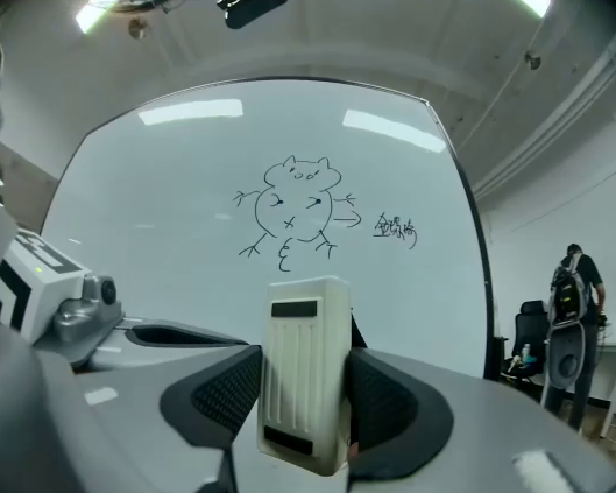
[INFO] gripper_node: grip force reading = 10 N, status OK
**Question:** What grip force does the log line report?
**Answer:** The log line reports a grip force of 10 N.

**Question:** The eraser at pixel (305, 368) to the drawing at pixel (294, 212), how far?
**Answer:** 18.7 centimeters.

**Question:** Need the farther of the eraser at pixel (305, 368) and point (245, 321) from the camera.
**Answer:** Point (245, 321).

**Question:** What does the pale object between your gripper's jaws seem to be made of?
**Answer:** It seems to be made mostly of plastic.

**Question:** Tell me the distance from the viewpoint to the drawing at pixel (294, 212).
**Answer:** 23.0 centimeters.

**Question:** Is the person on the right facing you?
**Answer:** No, the person has their back turned to you.

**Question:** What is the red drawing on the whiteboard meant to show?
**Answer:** The drawing is black, not red; it looks like a cartoon creature.

